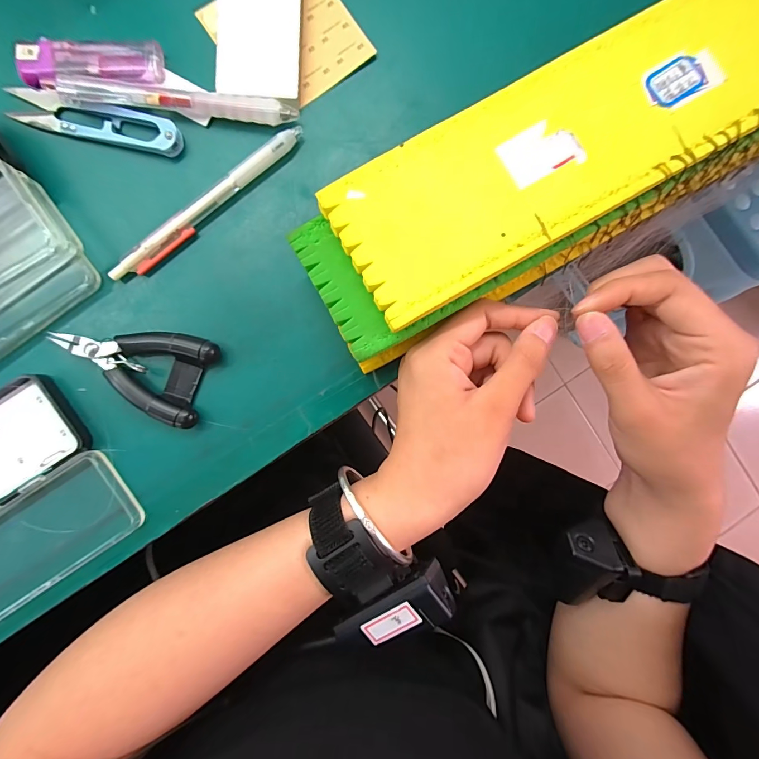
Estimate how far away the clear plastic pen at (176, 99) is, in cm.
22.1
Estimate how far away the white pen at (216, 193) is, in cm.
22.6
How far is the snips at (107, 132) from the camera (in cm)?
22.4
